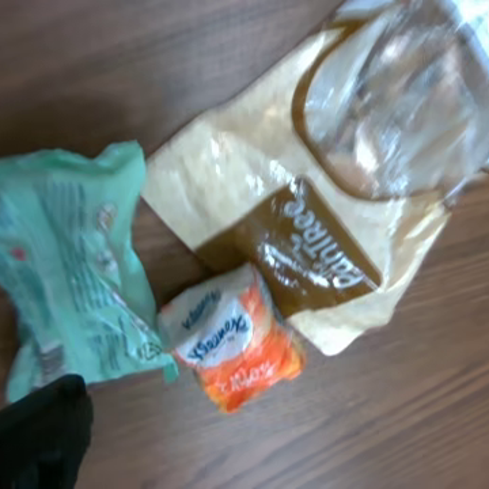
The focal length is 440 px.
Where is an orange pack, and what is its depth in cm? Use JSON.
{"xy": [230, 340], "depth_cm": 20.1}
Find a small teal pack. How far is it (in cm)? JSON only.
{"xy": [40, 204], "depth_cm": 16.9}
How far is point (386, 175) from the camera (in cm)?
21.3
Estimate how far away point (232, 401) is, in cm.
22.3
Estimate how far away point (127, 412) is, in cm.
23.9
